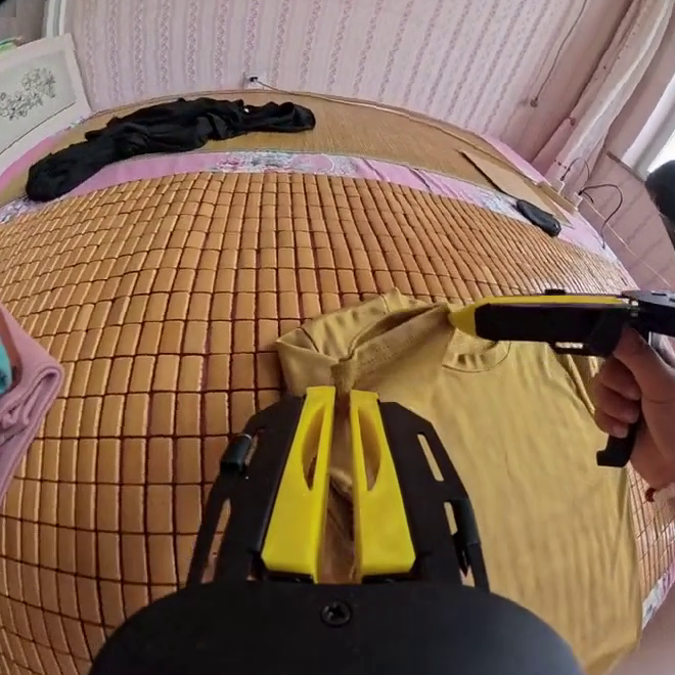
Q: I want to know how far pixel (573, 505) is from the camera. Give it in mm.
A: 229 millimetres
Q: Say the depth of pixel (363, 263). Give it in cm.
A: 38.8 centimetres
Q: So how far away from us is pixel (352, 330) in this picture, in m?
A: 0.306 metres
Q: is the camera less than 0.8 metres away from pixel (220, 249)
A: yes
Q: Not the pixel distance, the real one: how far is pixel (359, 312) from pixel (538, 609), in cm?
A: 38.0 centimetres
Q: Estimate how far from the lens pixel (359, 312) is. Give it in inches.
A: 12.7 inches
